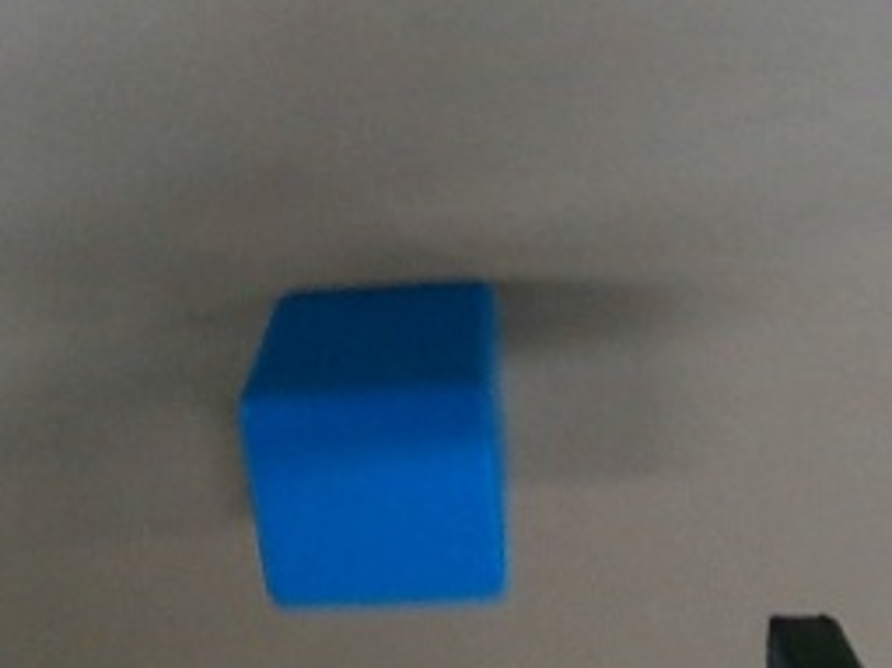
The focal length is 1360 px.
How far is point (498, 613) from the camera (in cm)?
33.3
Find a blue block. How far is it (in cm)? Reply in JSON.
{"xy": [369, 403], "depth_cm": 26.3}
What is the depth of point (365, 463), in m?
0.263
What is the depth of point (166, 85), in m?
0.292
